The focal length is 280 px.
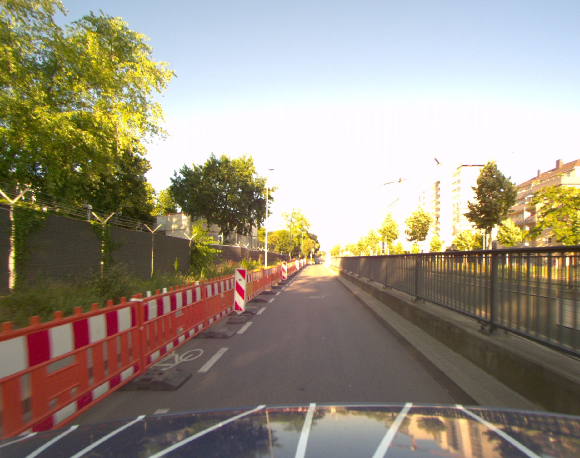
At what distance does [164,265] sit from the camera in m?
12.2

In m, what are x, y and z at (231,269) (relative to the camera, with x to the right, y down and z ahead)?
(-3.55, 2.59, 17.82)

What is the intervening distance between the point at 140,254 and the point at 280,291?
6.05 meters

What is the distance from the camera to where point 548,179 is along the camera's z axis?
169 feet

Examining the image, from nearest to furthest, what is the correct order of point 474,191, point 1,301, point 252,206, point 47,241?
point 1,301, point 47,241, point 474,191, point 252,206

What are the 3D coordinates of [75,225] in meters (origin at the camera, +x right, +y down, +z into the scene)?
(-5.54, -0.04, 7.98)

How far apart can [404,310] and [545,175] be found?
68.3m

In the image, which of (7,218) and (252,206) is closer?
(7,218)

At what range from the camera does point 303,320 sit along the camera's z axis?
7298mm

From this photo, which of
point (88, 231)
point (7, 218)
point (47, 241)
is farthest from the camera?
point (88, 231)

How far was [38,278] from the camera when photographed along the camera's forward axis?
6970 millimetres

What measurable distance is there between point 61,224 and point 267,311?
18.7ft

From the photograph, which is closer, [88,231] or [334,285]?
[88,231]

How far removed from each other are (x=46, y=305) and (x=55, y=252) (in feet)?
5.76

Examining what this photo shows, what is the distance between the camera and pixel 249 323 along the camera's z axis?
7.02 m

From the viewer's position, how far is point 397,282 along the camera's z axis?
6950 millimetres

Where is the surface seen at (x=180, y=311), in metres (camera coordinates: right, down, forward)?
(-1.79, 1.38, 4.75)

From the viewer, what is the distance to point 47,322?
5.75 metres

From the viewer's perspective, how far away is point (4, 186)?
18.4 metres

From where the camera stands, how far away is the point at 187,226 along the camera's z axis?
47.9 meters

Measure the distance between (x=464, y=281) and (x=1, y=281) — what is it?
8.58 metres

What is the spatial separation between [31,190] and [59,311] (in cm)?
1955

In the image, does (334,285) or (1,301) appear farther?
(334,285)
